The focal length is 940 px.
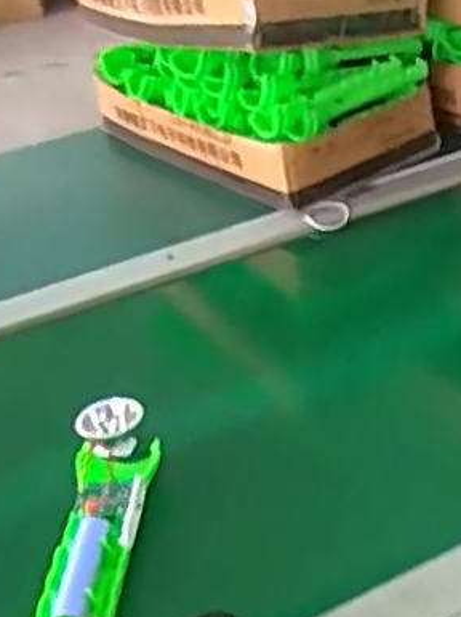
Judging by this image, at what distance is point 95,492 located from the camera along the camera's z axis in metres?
0.62

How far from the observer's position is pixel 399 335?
3.500ft

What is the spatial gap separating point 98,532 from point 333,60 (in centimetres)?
58.8

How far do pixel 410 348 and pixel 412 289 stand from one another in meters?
0.07

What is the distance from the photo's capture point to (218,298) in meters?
1.06

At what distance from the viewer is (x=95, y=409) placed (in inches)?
27.21

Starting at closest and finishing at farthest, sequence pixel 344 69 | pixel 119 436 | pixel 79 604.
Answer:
pixel 79 604, pixel 119 436, pixel 344 69

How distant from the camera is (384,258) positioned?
1039 mm

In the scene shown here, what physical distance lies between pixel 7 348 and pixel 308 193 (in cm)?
33.3

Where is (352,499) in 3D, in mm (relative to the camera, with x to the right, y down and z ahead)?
(141, 217, 1082)

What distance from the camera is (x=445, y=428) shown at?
110.8cm

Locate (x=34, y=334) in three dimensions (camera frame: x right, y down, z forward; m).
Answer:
(-0.192, 0.024, 0.967)

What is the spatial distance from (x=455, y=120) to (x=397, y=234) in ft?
0.48

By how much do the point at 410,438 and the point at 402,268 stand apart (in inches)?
7.98

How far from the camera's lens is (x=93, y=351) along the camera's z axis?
1003 millimetres

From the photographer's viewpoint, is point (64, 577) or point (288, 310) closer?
point (64, 577)

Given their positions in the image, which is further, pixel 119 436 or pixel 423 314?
pixel 423 314

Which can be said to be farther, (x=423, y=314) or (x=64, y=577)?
(x=423, y=314)

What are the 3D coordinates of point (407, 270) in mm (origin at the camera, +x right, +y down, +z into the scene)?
(200, -44, 1054)

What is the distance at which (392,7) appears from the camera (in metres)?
0.92

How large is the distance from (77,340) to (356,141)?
35.1 cm

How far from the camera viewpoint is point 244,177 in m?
0.99

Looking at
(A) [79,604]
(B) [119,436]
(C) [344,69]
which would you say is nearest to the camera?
(A) [79,604]
